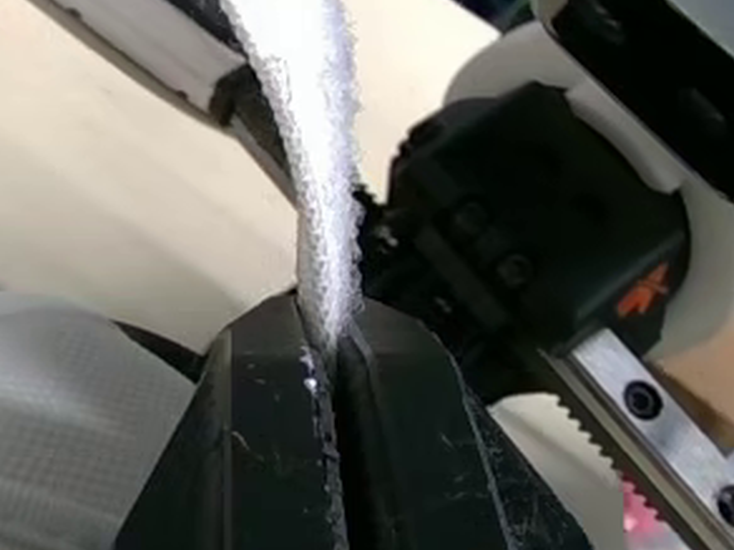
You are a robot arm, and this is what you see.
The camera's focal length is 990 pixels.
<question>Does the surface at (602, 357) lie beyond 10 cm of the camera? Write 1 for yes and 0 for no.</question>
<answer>1</answer>
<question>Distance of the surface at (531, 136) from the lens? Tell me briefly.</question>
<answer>Around 16 cm.</answer>
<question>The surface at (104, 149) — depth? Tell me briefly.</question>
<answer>28 cm.</answer>
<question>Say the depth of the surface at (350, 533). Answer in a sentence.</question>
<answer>I'd estimate 7 cm.</answer>
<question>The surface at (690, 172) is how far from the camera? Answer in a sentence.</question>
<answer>It's roughly 16 cm from the lens.</answer>
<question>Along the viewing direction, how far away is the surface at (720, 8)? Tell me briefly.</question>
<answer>Approximately 11 cm.</answer>
